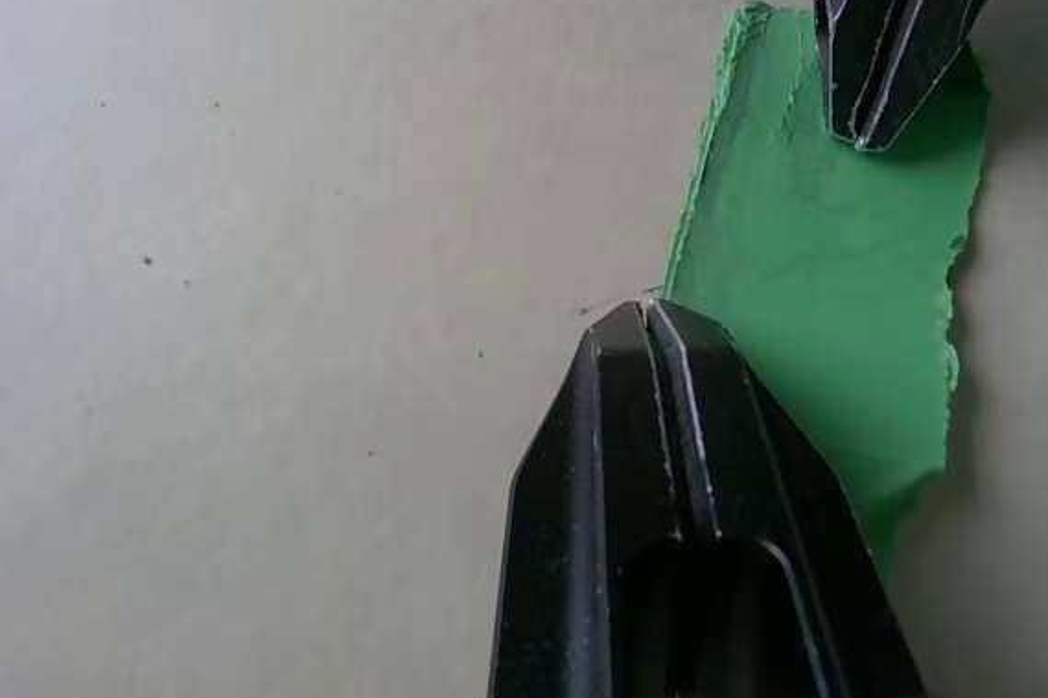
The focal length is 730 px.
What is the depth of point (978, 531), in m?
0.089
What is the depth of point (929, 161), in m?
0.108
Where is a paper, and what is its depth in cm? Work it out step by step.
Pixel: (816, 245)
Edge pixels: (669, 265), (952, 307)
Apparent span = sqrt((952 - 669)^2 + (307 - 265)^2) = 286 px
Actual span ≈ 3.9 cm
Depth = focal length * actual span / apparent span = 730 * 3.9 / 286 = 10.0 cm
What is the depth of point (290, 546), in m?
0.098
